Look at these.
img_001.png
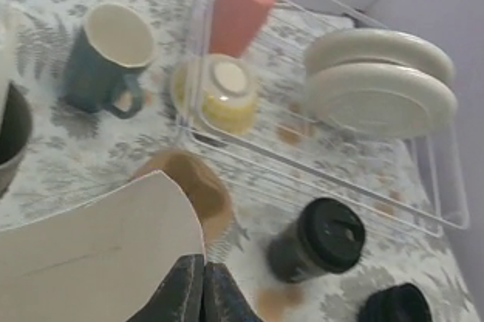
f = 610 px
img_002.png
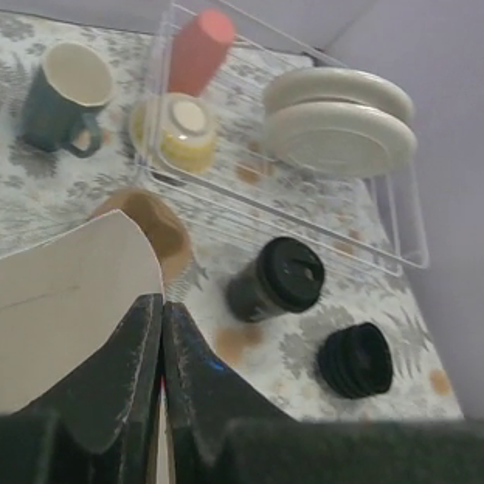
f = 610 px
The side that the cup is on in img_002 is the left.
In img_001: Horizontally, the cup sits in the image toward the left.
